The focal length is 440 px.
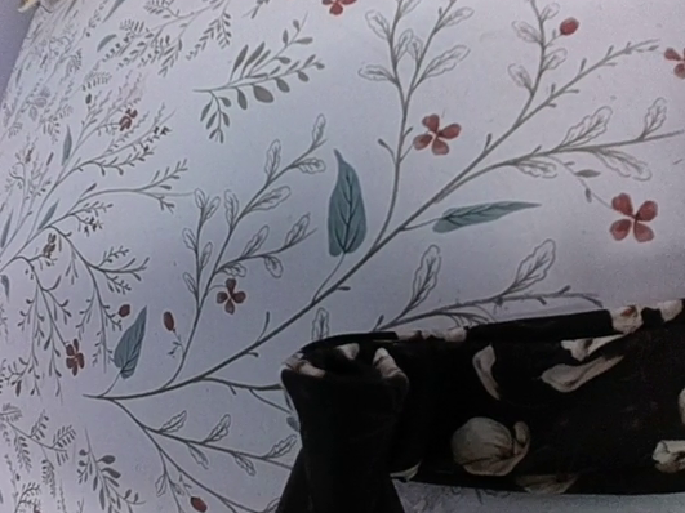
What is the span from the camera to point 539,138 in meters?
0.113

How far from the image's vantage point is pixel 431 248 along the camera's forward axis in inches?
4.80

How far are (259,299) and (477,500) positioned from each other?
0.092 meters

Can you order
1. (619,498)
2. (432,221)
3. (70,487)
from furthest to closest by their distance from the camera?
1. (70,487)
2. (432,221)
3. (619,498)

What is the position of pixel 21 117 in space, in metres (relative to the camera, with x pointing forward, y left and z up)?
(0.302, 0.282, 0.120)

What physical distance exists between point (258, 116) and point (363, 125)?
4.6 centimetres

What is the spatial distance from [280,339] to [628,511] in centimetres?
11.4

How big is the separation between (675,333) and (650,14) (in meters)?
0.099

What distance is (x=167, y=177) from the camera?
180 mm

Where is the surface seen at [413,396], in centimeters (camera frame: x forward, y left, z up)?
(10.2, -1.7, -3.4)

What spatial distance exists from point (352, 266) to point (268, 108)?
0.073 m

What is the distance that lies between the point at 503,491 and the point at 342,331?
0.065m

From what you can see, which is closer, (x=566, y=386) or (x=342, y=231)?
(x=566, y=386)

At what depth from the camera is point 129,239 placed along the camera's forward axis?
18.4cm

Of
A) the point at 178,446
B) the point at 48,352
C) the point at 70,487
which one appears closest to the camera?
the point at 178,446

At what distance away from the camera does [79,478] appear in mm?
175

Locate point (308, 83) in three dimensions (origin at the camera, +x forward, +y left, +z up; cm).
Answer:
(15.5, 1.2, 6.4)

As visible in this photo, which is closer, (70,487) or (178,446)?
(178,446)

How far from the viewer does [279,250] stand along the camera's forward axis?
0.145 meters

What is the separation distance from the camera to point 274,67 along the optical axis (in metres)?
0.165

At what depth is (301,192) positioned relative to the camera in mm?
146

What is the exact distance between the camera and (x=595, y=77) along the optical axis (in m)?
0.108

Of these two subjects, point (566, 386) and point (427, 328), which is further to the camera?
point (427, 328)
